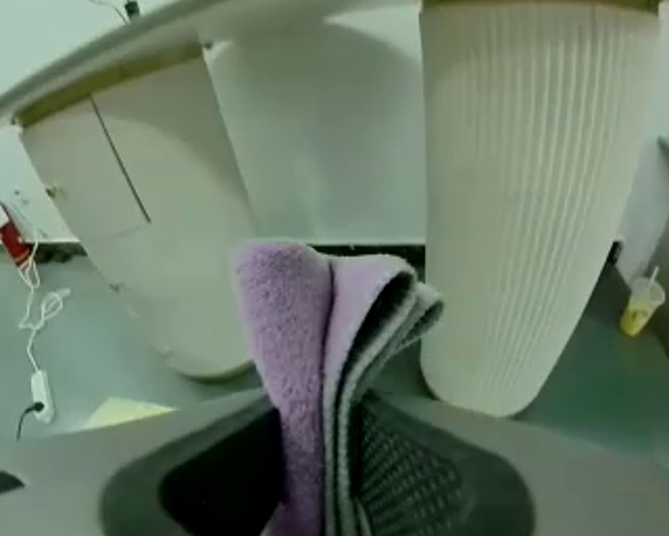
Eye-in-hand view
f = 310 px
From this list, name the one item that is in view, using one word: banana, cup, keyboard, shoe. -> Cup
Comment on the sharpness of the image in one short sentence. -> The image is somewhat soft, with little fine detail in the background.
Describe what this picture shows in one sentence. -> A gripper holds a folded purple and grey cloth in front of a white desk with a cabinet on one side and a ribbed, rounded support on the other.
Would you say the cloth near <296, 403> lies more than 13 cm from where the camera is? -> No
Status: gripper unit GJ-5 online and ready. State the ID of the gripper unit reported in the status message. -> GJ-5
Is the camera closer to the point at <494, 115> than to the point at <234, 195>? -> Yes
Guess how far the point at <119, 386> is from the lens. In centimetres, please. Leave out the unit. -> 81.5
